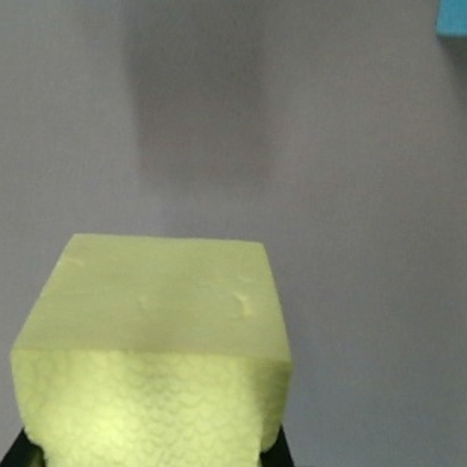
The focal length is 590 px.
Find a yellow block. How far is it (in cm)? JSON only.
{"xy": [152, 364], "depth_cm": 12.9}
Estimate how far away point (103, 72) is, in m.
0.26
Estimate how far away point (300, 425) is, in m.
0.33
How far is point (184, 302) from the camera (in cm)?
14.9
